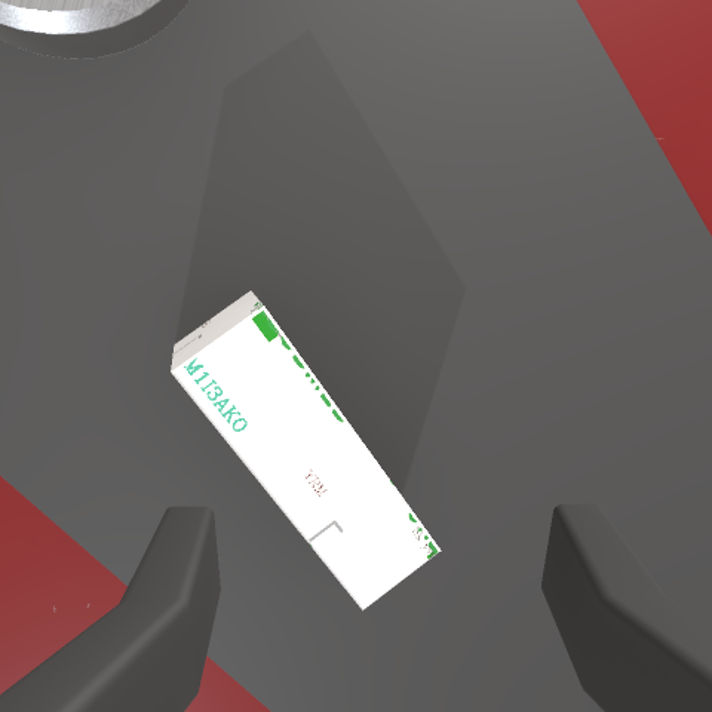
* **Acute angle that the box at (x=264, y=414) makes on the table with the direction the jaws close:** 56 deg
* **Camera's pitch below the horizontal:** 72 deg
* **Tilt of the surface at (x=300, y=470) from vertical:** 90 deg
